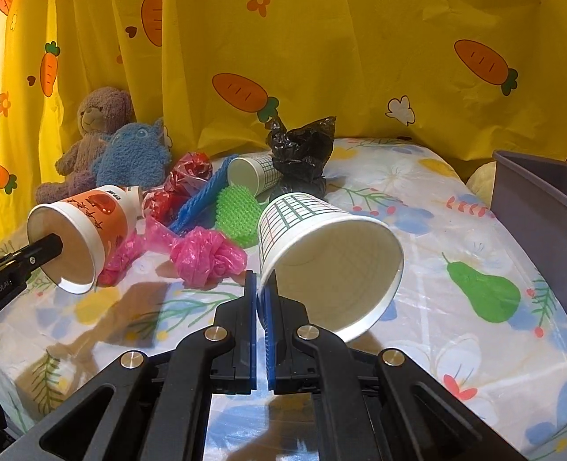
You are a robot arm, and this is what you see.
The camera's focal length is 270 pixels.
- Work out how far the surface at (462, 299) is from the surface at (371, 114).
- about 15.7 inches
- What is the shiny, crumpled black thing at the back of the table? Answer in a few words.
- A crumpled plastic bag.
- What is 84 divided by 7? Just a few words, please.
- Twelve.
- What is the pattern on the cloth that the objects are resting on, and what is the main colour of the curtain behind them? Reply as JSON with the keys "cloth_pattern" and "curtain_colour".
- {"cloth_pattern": "flowers and leaves", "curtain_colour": "yellow"}
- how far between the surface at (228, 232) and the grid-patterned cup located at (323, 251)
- about 6.9 inches
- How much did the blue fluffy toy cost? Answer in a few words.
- Can't tell from the photo.
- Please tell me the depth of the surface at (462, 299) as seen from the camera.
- about 7.6 inches
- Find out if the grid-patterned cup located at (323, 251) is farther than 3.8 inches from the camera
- yep
